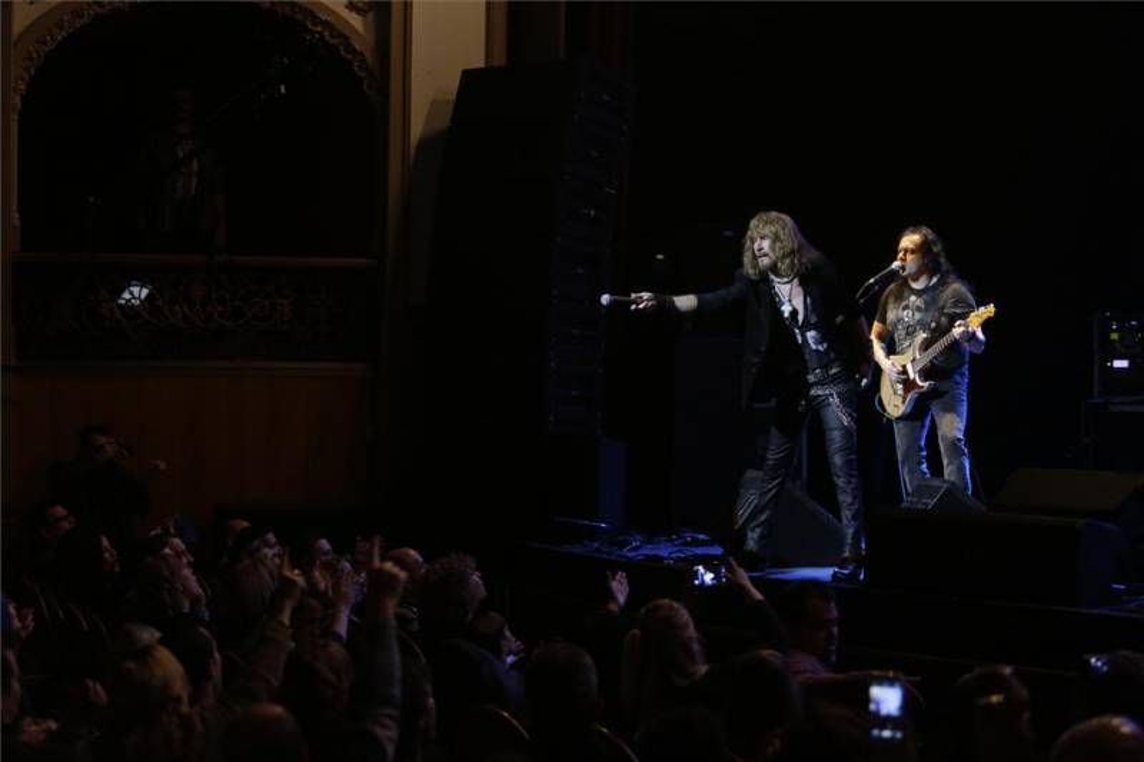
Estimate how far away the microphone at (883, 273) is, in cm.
877.7
